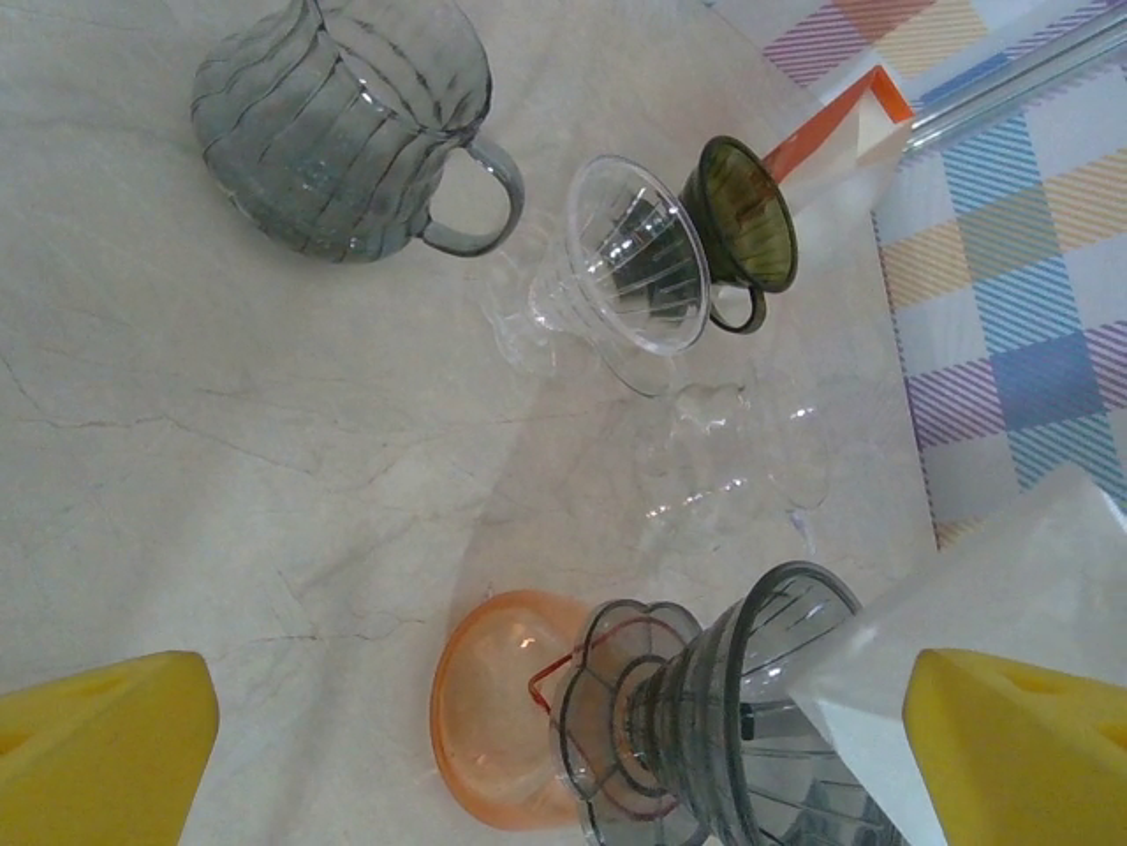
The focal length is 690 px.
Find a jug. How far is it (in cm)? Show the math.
Pixel: (335, 115)
Edges: (194, 131), (478, 131)
Apparent size = 478 - 194 = 284 px
Physical size: about 11.3 cm
Depth = focal length * physical size / apparent size = 690 * 11.3 / 284 = 27.5 cm
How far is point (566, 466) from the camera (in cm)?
39.2
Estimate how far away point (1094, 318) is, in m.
0.698
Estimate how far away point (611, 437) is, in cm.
42.3
